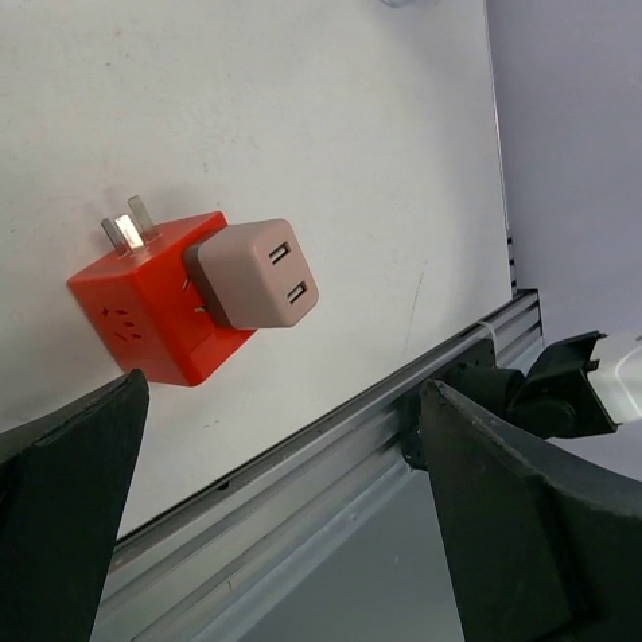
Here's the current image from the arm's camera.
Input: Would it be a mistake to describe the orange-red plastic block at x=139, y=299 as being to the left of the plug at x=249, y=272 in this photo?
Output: no
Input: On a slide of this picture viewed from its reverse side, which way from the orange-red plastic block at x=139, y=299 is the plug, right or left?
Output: left
